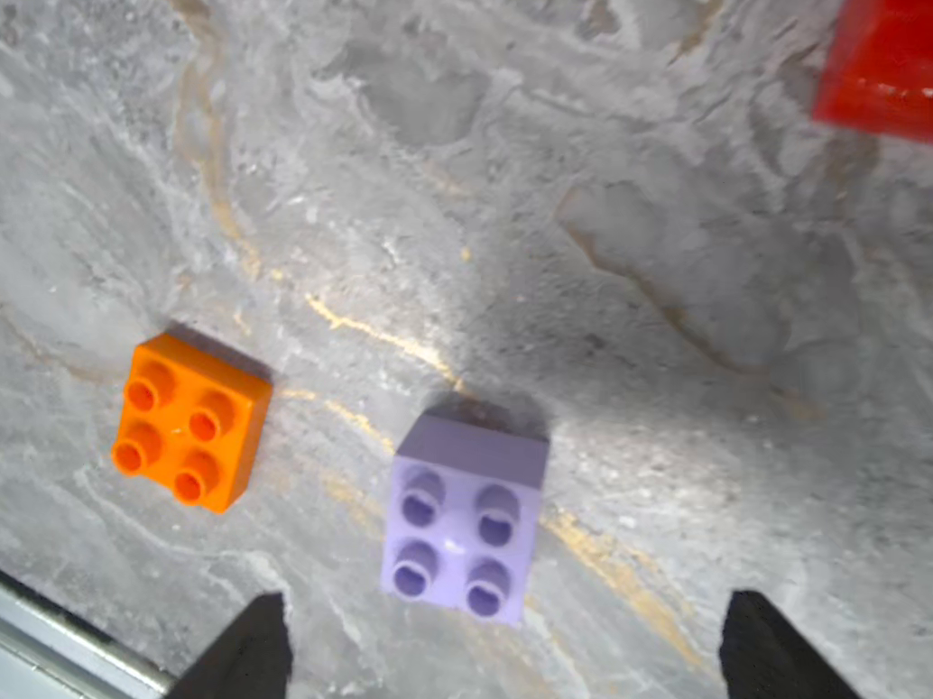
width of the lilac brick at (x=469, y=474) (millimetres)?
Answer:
31 millimetres
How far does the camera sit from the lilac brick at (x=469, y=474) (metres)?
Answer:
0.126 metres
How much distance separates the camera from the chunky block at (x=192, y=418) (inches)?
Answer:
5.6 inches
